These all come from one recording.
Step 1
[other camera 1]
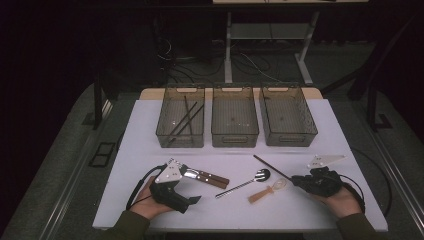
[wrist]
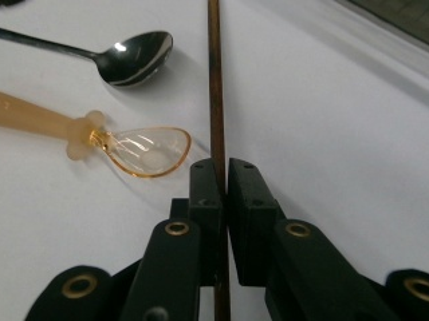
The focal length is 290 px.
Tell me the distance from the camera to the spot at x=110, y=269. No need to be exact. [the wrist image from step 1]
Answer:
Roughly 5 inches
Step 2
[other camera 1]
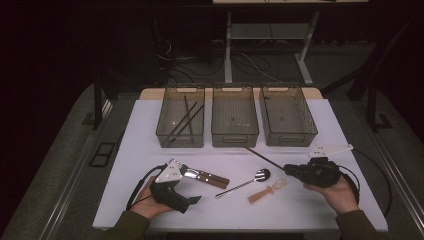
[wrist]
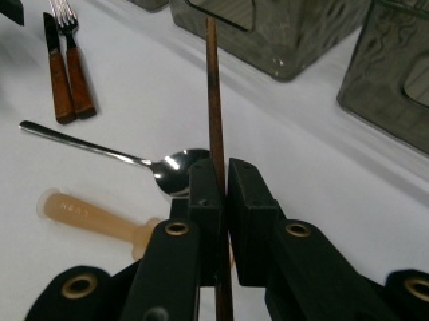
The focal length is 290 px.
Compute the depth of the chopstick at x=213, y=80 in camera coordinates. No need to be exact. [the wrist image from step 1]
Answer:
Roughly 6 inches
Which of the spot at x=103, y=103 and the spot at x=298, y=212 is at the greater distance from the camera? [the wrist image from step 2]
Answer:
The spot at x=103, y=103
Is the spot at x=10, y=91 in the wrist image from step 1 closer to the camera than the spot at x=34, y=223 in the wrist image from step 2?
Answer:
Yes
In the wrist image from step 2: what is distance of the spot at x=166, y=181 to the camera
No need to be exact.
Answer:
Roughly 7 inches
